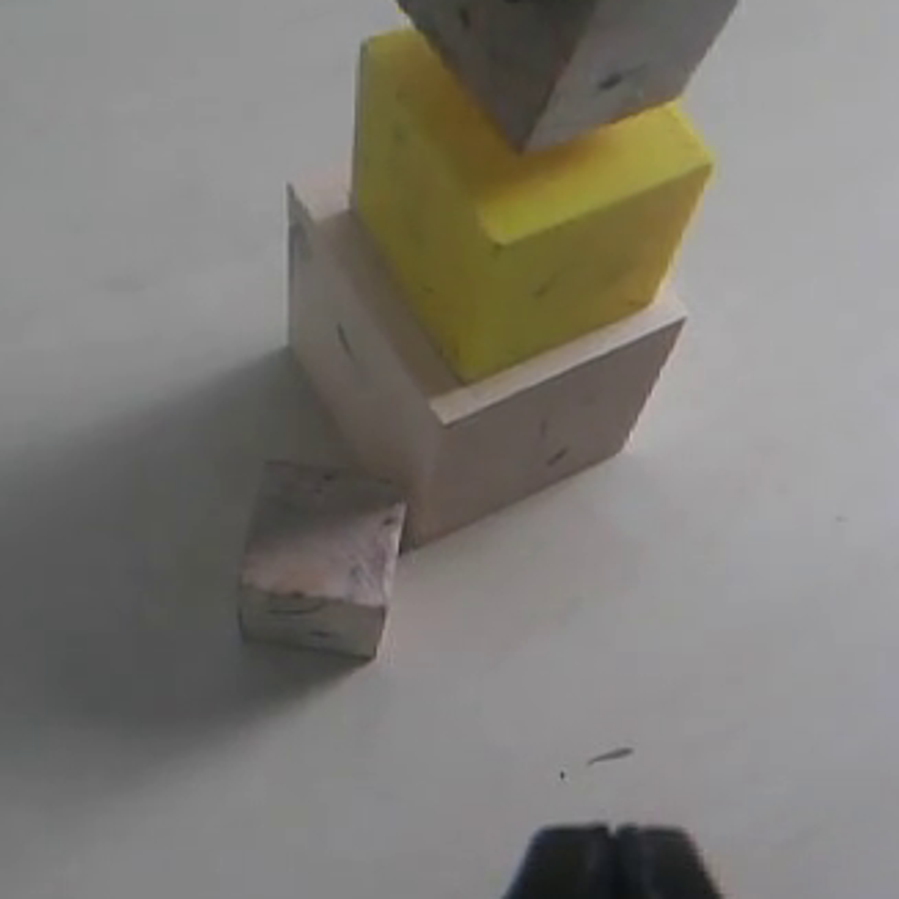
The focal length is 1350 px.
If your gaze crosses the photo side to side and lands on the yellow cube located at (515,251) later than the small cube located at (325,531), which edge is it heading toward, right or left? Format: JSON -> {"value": "right"}
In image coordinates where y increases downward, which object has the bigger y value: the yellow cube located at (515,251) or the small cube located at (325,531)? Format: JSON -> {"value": "the small cube"}
